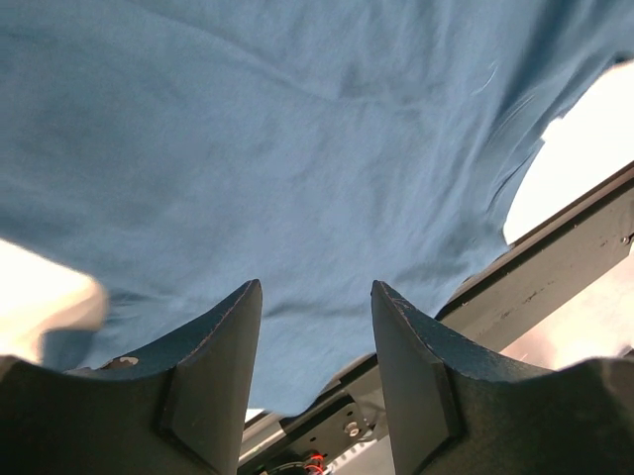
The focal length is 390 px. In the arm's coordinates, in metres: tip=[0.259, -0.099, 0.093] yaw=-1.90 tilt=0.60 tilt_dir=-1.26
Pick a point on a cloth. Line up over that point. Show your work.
Cloth: pixel (315, 148)
Where the gripper would land: (245, 207)
Offset right in the image: about 0.042 m
Offset up in the image: about 0.027 m
Image right, in the arm's axes = (cos(yaw), sin(yaw)) = (cos(-1.90), sin(-1.90)) = (-0.323, -0.946)
Image up, in the arm's axes = (-sin(yaw), cos(yaw)) = (0.946, -0.323)
Move = offset right * image right + offset up * image up = 0.042 * (-0.323, -0.946) + 0.027 * (0.946, -0.323) = (0.012, -0.048) m
Target = tip + move = (0.259, -0.099) + (0.012, -0.048) = (0.271, -0.147) m
Distance to move = sqrt(0.012^2 + (-0.048)^2) = 0.049 m
Lined up already (within 0.02 m)? 0.049 >= 0.02, so no
